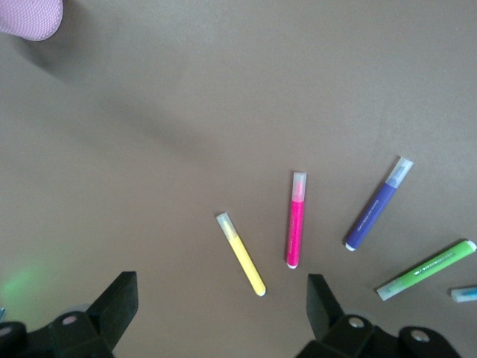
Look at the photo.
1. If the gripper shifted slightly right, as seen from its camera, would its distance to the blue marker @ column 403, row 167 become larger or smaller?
smaller
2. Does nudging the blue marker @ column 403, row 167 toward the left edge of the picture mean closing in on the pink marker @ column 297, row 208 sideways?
yes
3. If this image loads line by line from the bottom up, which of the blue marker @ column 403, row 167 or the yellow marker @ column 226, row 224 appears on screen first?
the yellow marker
